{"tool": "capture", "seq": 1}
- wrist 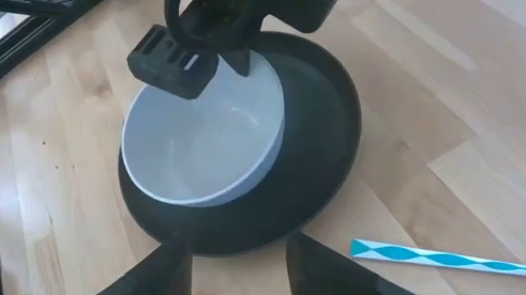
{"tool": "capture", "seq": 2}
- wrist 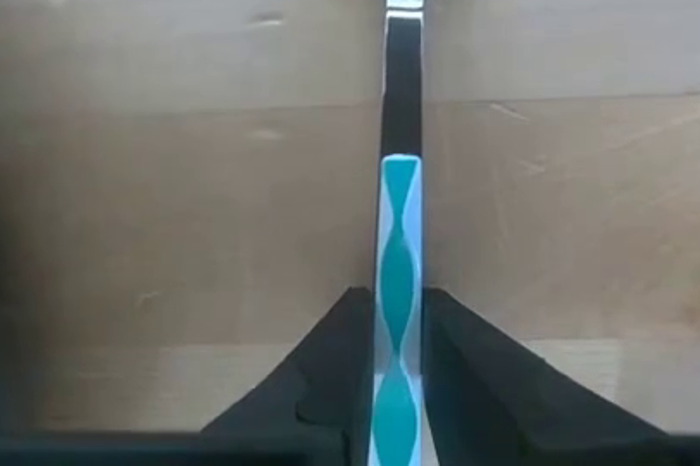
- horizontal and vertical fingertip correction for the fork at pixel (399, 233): left by 0 centimetres / up by 2 centimetres
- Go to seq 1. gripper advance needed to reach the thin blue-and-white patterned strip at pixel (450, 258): 13 centimetres
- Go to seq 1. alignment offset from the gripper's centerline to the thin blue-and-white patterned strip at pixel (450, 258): right by 17 centimetres / down by 8 centimetres
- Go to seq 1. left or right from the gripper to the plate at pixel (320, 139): right
